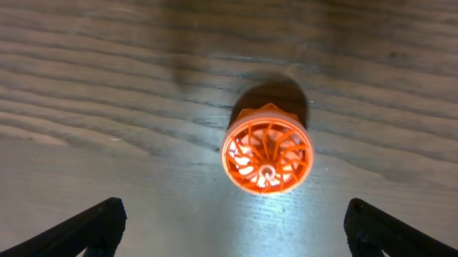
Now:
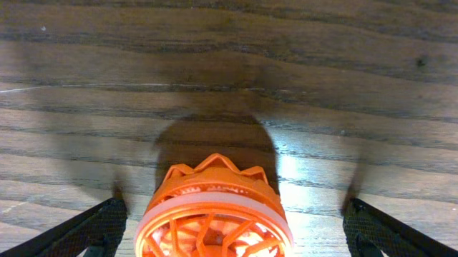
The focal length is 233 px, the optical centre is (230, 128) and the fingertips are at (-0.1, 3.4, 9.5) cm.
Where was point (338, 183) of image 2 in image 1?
[344, 132]
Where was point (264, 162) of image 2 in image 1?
[299, 111]
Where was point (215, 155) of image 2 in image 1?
[269, 103]
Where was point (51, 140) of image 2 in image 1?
[176, 87]
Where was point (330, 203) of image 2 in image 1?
[337, 147]
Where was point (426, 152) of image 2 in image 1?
[399, 113]
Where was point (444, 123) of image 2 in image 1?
[409, 94]
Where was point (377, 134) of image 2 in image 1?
[368, 98]
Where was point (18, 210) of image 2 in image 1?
[140, 134]
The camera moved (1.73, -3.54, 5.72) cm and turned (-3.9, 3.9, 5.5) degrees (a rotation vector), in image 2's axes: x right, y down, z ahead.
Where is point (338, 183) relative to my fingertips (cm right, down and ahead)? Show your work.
Match in image 1: (344, 132)
Lens distortion: small
Without the rotation = (344, 132) rotated by (3.9, -3.9, -5.5) degrees = (324, 106)
Disparity in y = 106 − 183 = -77 px
Pixels from centre = 106 − 128 = -22 px
Depth = (focal length × move down − pixels from centre × move ahead) ÷ disparity = (233 × (-3.54) − (-22) × 5.72) ÷ (-77) = (-824.82 − (-125.84)) ÷ (-77) = -698.98 ÷ (-77) = 9.1 cm
Right of the camera = (x − centre x) × depth ÷ focal length = (338 − 230) × 9.1 ÷ 233 = 4.2 cm
Down from the camera = (y − centre y) × depth ÷ focal length = (183 − 128) × 9.1 ÷ 233 = 2.1 cm
Offset = (right, down, depth) − fingertips = (4.2, 2.1, 9.1) − (-0.1, 3.4, 9.5) = (4.3, -1.3, -0.4) cm
If I closed now, would that point be between the fingertips? maybe
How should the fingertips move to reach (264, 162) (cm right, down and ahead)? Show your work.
Match in image 1: (299, 111)
Lens distortion: small
Without the rotation = (299, 111) rotated by (3.9, -3.9, -5.5) degrees = (280, 90)
Disparity in y = 90 − 162 = -72 px
Pixels from centre = 90 − 128 = -38 px
Depth = (focal length × move down − pixels from centre × move ahead) ÷ disparity = (233 × (-3.54) − (-38) × 5.72) ÷ (-72) = (-824.82 − (-217.36)) ÷ (-72) = -607.46 ÷ (-72) = 8.4 cm
Right of the camera = (x − centre x) × depth ÷ focal length = (264 − 230) × 8.4 ÷ 233 = 1.2 cm
Down from the camera = (y − centre y) × depth ÷ focal length = (162 − 128) × 8.4 ÷ 233 = 1.2 cm
Offset = (right, down, depth) − fingertips = (1.2, 1.2, 8.4) − (-0.1, 3.4, 9.5) = (1.3, -2.2, -1.1) cm
If I closed now, would that point be between the fingertips? no
